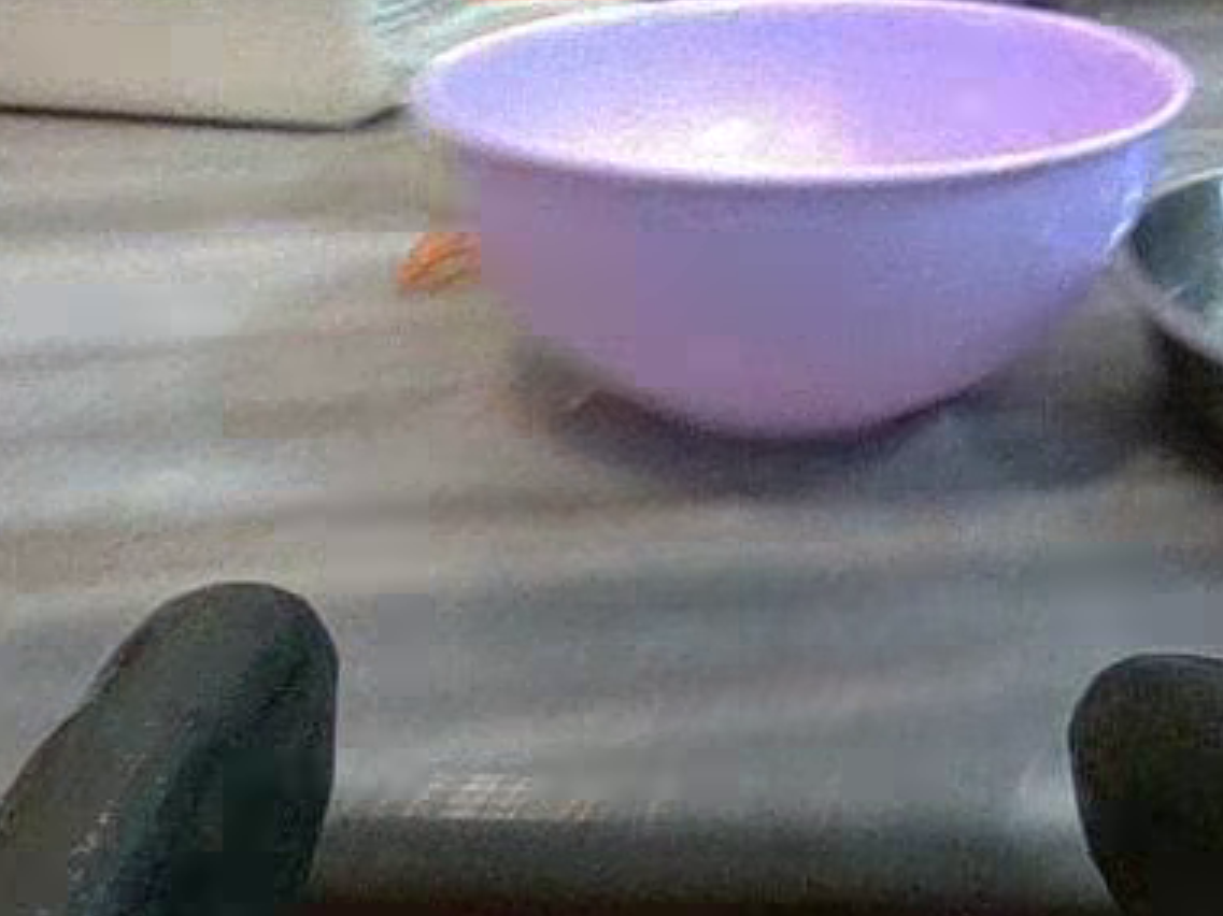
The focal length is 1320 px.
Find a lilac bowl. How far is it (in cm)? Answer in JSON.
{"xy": [788, 214], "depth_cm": 19.5}
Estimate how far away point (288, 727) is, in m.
0.089
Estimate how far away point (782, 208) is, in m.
0.195
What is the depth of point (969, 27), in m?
0.287
